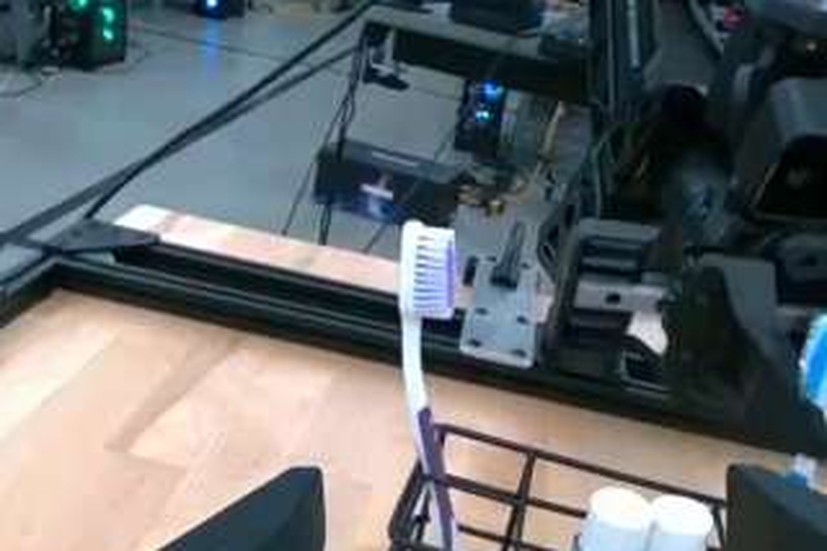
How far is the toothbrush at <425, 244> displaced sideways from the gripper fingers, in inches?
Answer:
0.6 to the left
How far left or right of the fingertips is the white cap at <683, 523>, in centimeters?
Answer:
7.4 to the right
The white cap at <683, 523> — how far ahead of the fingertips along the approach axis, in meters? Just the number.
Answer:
0.158
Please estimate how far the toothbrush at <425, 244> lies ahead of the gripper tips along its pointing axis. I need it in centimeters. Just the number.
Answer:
14.9
